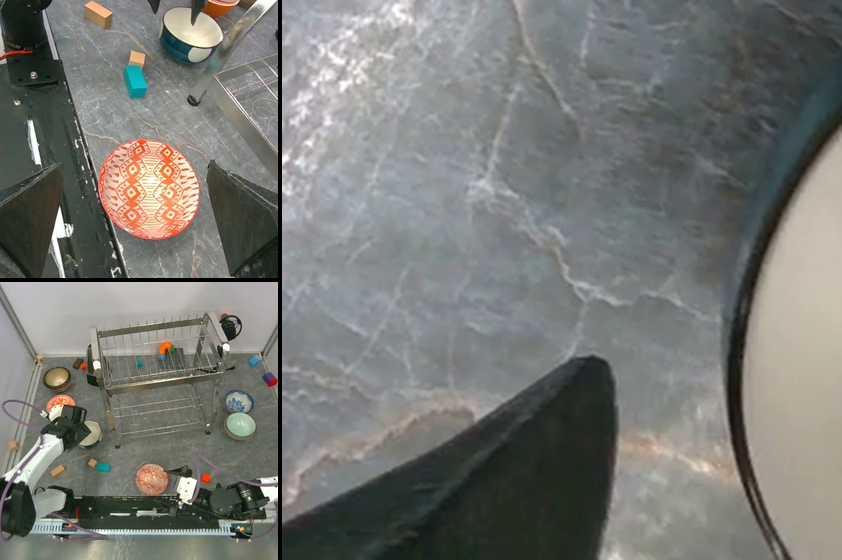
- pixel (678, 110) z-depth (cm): 19
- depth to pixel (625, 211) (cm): 20
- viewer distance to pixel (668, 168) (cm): 20
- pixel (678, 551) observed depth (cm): 22
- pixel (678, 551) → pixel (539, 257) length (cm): 7
